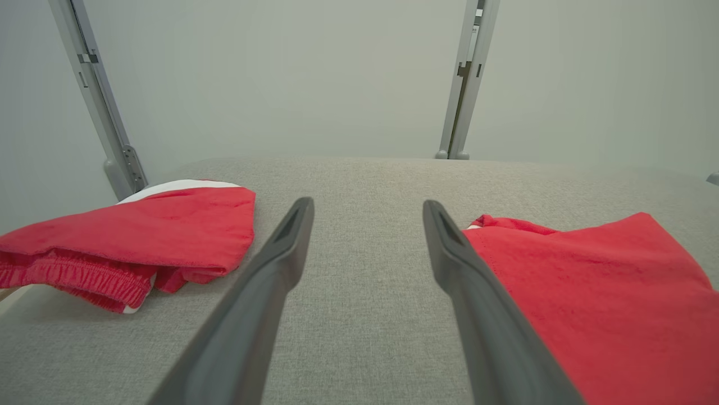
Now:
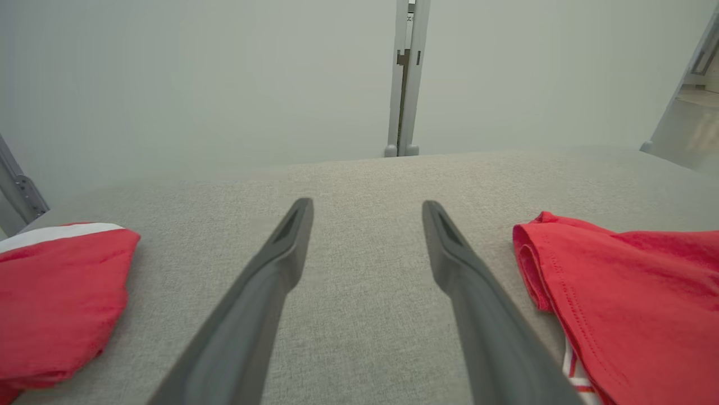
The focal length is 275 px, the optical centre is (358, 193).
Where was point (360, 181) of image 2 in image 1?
[421, 175]
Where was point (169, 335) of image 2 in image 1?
hidden
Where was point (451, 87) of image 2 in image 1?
[508, 100]
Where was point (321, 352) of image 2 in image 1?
[395, 288]
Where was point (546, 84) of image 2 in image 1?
[608, 104]
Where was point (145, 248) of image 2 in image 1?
[257, 204]
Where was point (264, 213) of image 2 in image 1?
[343, 190]
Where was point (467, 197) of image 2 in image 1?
[517, 197]
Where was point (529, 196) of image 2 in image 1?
[575, 203]
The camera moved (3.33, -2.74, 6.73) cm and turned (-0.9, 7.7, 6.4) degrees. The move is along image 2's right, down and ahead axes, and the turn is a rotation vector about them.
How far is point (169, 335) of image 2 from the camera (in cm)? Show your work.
Match in image 1: hidden, so can't triangulate
Depth by eye ≈ 18.6 cm
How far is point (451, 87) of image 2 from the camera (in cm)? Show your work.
Match in image 1: (508, 100)
Lens distortion: small
With the camera's turn undone = (508, 100) rotated by (0.9, -7.7, -6.4) degrees = (453, 87)
Disparity in x = 453 − 451 = 2 px, too small to triangulate
Depth by eye ≈ 79.3 cm
